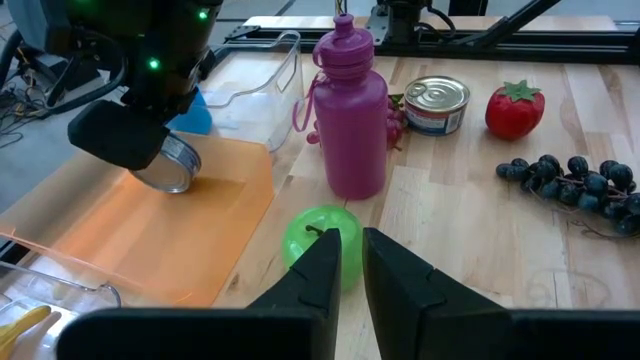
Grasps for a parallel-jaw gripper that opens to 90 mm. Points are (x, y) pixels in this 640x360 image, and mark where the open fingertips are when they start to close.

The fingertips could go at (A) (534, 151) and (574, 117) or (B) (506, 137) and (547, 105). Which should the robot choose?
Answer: B

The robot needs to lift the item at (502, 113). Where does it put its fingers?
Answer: [[478, 106], [549, 121]]

